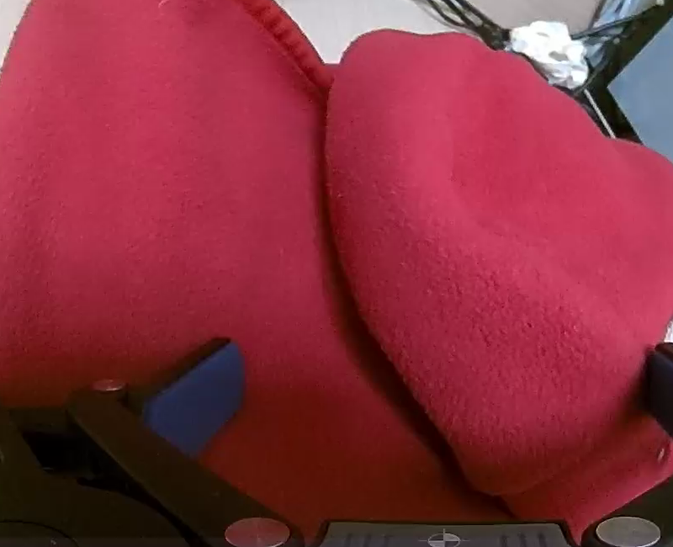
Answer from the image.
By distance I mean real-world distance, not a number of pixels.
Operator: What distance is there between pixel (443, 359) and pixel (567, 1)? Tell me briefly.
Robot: From pixel (443, 359) to pixel (567, 1) it is 496 mm.
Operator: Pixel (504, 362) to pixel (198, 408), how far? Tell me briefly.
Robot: Going straight from pixel (504, 362) to pixel (198, 408) covers 60 mm.
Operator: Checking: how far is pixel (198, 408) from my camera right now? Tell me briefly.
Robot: Measured from the camera, pixel (198, 408) is 115 mm away.
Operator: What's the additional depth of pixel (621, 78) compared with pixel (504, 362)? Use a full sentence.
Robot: From the camera, pixel (621, 78) is more distant than pixel (504, 362) by 410 mm.
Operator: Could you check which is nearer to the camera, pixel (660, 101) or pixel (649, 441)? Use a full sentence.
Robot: Looking at pixel (660, 101) and pixel (649, 441), the camera sits closer to pixel (649, 441).
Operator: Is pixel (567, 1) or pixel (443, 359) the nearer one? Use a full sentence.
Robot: Of the two, pixel (567, 1) and pixel (443, 359), the one nearest the camera is pixel (443, 359).
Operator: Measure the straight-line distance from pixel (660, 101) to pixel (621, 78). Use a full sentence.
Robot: The real-world distance between pixel (660, 101) and pixel (621, 78) is approximately 53 mm.
